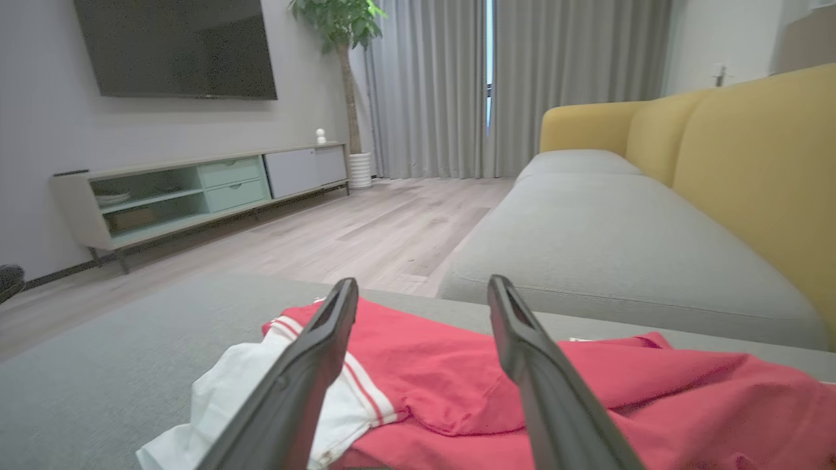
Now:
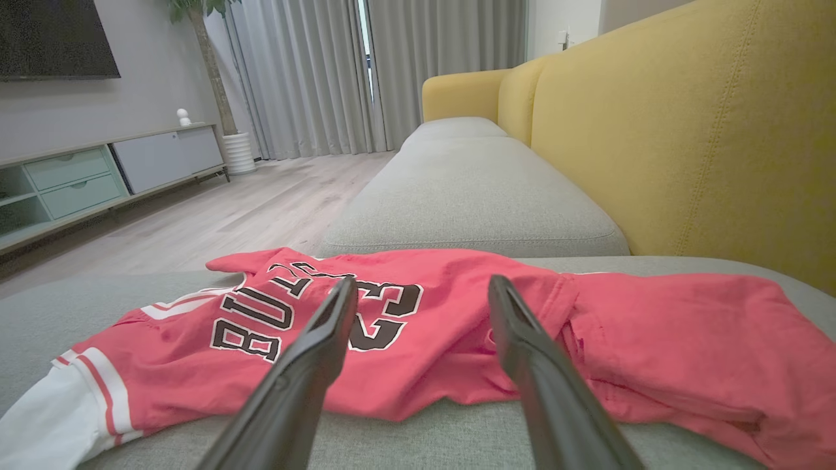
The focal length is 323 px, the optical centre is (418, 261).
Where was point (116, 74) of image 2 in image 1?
[274, 97]
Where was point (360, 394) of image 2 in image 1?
out of view
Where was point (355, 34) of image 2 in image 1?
[479, 66]
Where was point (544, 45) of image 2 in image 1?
[690, 77]
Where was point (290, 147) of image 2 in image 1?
[403, 168]
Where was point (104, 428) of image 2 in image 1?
hidden
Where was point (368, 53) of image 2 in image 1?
[490, 83]
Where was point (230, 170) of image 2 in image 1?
[350, 184]
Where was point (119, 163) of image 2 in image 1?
[267, 171]
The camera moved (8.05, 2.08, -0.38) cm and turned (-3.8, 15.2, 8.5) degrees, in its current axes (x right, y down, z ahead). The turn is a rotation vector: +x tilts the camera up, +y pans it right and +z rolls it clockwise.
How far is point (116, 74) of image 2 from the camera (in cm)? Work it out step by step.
Match in image 1: (274, 97)
Lens distortion: too large to triangulate
Estimated depth: about 205.4 cm
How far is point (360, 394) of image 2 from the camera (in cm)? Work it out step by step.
Match in image 1: out of view, so can't triangulate
Estimated depth: about 19.2 cm
